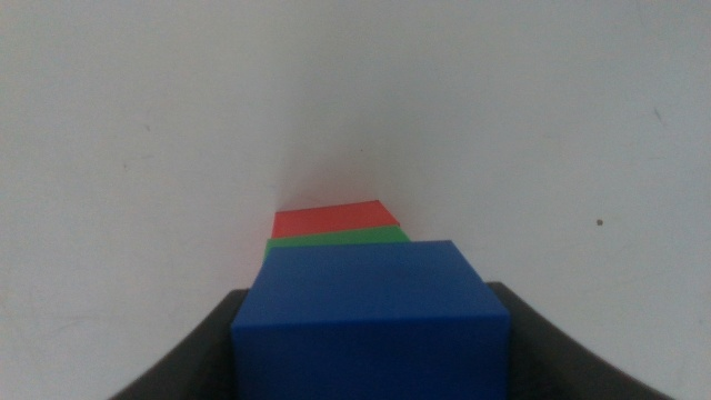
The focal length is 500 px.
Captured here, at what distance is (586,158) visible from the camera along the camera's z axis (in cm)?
26.3

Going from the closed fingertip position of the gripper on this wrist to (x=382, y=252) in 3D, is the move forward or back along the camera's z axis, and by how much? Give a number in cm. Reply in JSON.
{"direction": "forward", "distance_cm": 2.0}

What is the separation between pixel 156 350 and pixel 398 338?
183 millimetres

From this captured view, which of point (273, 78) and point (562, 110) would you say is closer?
point (273, 78)

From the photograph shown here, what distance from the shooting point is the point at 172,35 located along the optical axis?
0.734ft

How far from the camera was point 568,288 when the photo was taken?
271mm

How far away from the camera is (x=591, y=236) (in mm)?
269

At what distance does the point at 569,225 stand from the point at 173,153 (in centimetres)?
20.2

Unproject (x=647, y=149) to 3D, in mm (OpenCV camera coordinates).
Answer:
(155, -27, 268)

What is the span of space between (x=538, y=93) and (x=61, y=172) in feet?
0.748

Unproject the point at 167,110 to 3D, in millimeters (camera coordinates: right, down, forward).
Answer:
(-85, -40, 228)

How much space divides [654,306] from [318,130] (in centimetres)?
21.0

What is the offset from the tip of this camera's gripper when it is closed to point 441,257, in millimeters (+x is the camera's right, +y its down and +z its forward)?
(19, -16, 15)

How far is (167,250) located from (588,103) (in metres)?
0.221

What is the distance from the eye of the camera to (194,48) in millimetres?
226

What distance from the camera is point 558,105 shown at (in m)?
0.256

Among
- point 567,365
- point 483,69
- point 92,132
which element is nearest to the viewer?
point 567,365

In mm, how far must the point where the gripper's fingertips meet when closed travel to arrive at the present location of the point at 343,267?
18

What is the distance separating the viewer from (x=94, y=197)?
0.229 m

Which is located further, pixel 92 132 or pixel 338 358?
pixel 92 132

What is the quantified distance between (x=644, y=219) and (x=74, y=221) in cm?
28.6

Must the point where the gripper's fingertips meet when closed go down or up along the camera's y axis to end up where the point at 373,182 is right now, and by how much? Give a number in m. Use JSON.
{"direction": "up", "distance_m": 0.040}

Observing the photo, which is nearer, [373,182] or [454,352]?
[454,352]

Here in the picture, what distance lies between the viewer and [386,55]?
0.786 ft

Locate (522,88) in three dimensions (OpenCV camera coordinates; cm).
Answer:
(8.4, -5.6, 25.2)

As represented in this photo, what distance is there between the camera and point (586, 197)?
0.266 metres

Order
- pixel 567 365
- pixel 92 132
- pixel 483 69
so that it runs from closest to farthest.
pixel 567 365 < pixel 92 132 < pixel 483 69
